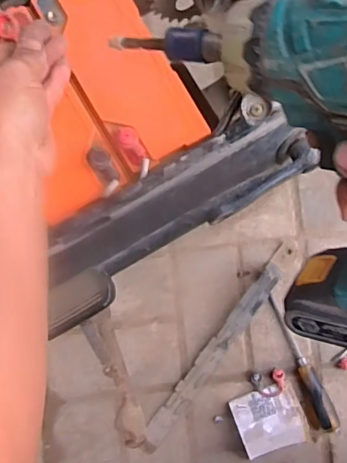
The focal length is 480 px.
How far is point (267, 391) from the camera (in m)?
0.713
